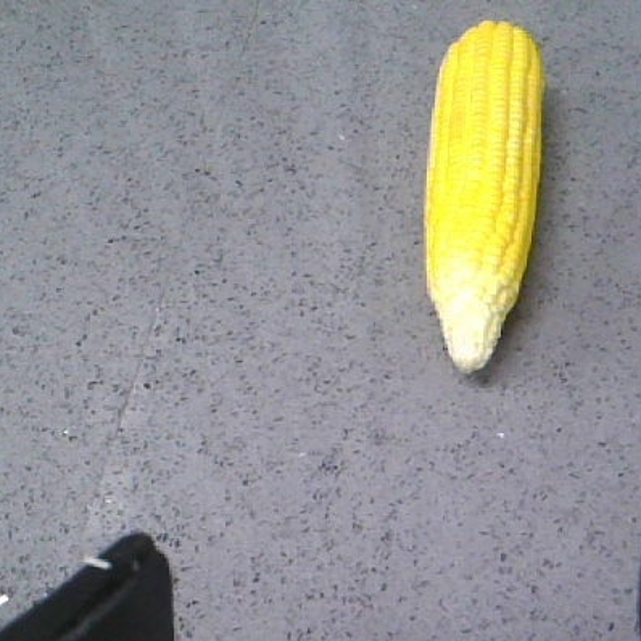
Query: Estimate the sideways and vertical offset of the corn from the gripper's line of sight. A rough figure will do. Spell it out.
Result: Three centimetres to the right, four centimetres up.
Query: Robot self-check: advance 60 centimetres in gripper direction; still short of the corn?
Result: No.
